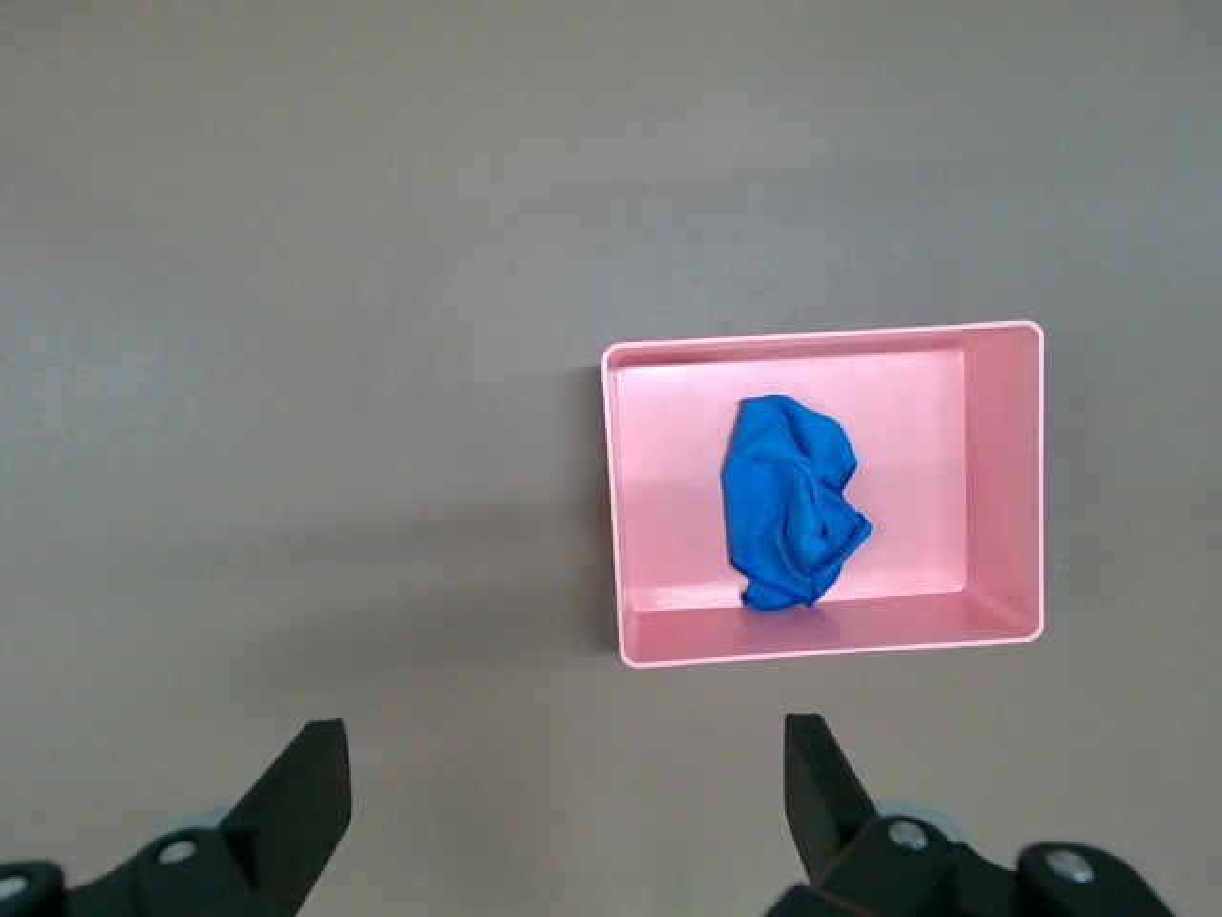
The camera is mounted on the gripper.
From the image, the width of the cloth is estimated at 3.8 inches.
Along its longest axis, the cloth measures 6.9 inches.
The estimated distance from the cloth at x=793, y=501 to the bin at x=1007, y=480 is 6.5 inches.
